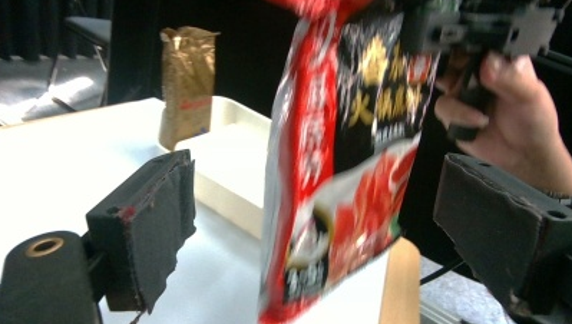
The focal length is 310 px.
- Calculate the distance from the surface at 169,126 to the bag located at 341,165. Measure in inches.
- 10.5 inches.
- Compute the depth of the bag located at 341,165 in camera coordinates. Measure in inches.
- 7.3 inches.
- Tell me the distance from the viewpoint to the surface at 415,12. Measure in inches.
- 7.2 inches.
